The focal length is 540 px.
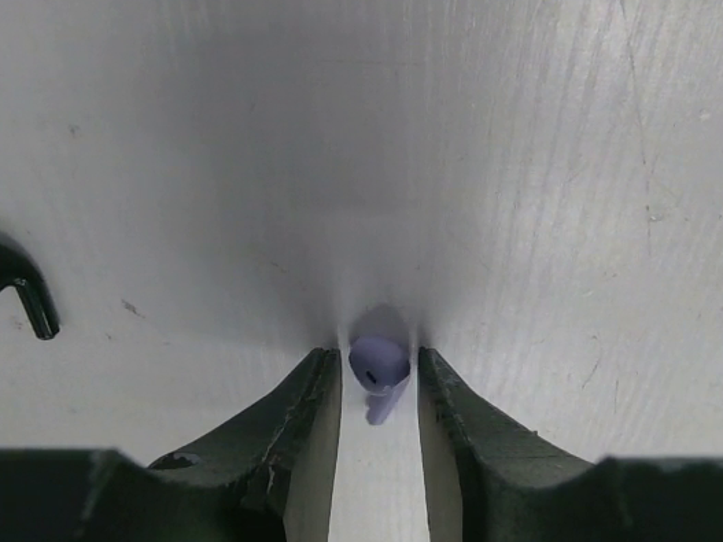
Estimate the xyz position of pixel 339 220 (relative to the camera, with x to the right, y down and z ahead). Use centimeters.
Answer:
(-0.5, -1.2, 12.9)

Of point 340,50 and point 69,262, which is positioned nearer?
point 340,50

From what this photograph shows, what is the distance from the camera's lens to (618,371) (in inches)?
5.82

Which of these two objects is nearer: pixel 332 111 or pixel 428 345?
pixel 332 111

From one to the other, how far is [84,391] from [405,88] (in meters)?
0.132

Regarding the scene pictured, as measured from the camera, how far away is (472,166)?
0.119 m

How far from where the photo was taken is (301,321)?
0.478 ft

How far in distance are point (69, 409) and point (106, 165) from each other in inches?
3.49

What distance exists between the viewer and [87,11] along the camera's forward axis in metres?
0.108

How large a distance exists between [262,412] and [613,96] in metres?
0.093

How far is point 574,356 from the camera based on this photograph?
14.6cm

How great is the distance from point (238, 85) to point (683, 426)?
15.7cm

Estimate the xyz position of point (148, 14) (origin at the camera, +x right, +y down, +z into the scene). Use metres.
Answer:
(-0.042, -0.050, 0.108)

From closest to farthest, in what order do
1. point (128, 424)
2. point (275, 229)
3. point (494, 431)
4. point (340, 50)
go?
point (494, 431) < point (340, 50) < point (275, 229) < point (128, 424)

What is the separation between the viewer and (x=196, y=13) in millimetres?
107

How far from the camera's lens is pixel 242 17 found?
0.350 ft

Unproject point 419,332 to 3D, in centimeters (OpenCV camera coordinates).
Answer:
(1.6, 1.7, 14.5)

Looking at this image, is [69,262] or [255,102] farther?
[69,262]

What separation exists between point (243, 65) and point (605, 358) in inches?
4.65

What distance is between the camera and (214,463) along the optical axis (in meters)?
0.070

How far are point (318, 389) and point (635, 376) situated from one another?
0.096 metres

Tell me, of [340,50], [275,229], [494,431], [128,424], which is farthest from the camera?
[128,424]

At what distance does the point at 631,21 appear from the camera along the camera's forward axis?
10.2cm
